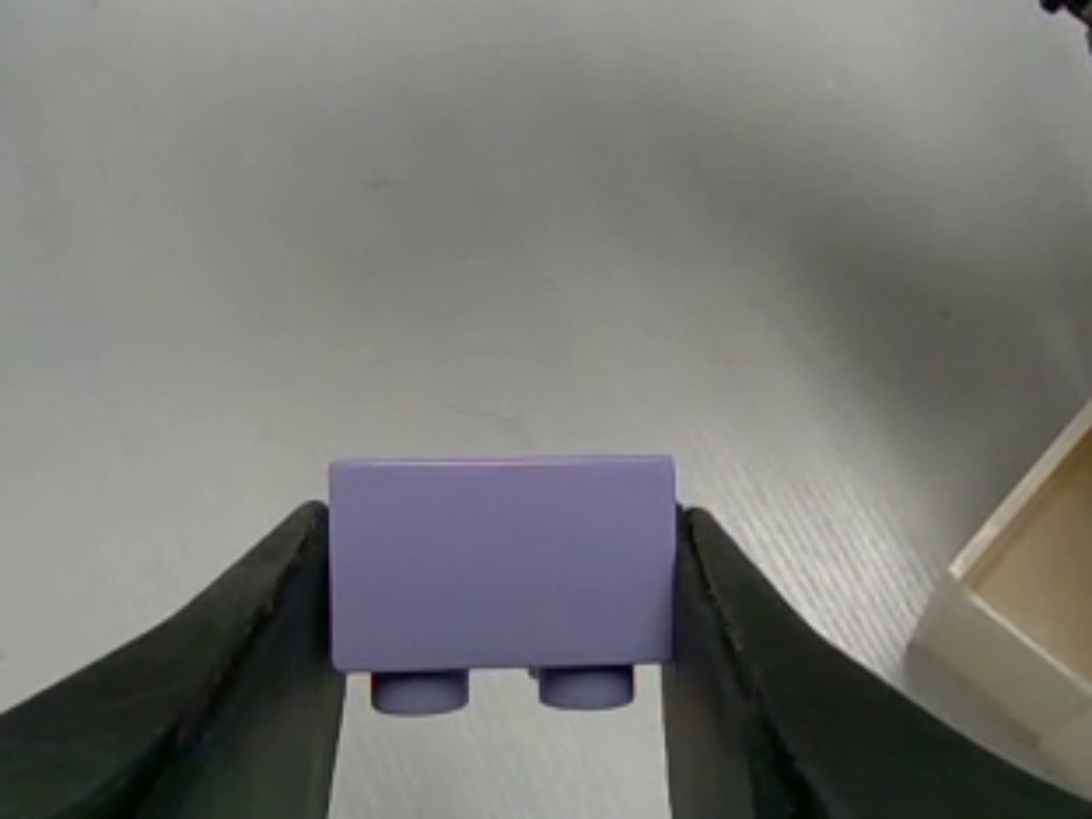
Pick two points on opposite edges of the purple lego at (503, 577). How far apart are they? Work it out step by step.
Real size ≈ 1.9 cm
Opposite edges: (501, 461), (505, 667)
Apparent size = √((505 − 501)² + (667 − 461)²) = 206 px
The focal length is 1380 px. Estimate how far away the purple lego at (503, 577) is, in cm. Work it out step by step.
Depth = focal length × real size ÷ apparent size = 1380 × 1.9 ÷ 206 = 12.7 cm
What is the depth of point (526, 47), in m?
0.47
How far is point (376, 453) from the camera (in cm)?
42.5
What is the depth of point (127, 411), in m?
0.44
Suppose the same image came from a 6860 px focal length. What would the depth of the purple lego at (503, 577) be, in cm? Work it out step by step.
Depth = focal length × real size ÷ apparent size = 6860 × 1.9 ÷ 206 = 63.3 cm
